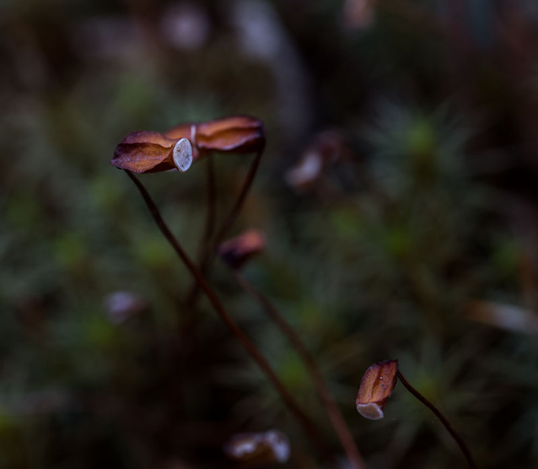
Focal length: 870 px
Input: Estimate the distance between the camera and the slender stalk seen at (230, 323). No need to be exact.
Output: Somewhere near 0.05 metres.
Input: So how far away from us is the brown moss capsule seen at (223, 134) in this picture? No need to be exact.
Output: 0.05 metres from the camera.
Input: What's the distance from my viewpoint to the point at (444, 369)? No need to be exact.
Output: Looks like 0.06 metres.
Input: What distance separates the point at (471, 302) from the camera? No need to be exact.
Output: 0.07 metres from the camera.
Input: Looking at this photo, what's the depth of the point at (335, 315)? No need to be exact.
Output: Maybe 0.07 metres.
Input: please estimate depth for the point at (332, 344)
No need to be exact.
Output: It's roughly 0.07 metres from the lens.
Input: From the brown moss capsule seen at (223, 134), how far is the slender stalk seen at (230, 323)? No need to be exact.
Output: It's about 0.01 metres.
